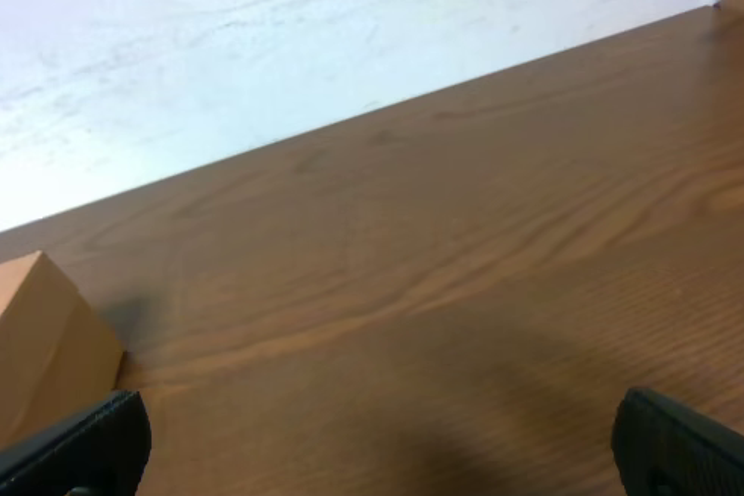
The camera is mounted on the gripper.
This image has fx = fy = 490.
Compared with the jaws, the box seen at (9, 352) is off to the left.
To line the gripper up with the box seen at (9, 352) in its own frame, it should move 20.0 centimeters to the left and 9.1 centimeters down.
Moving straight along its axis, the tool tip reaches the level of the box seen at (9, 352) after 14.3 centimeters.
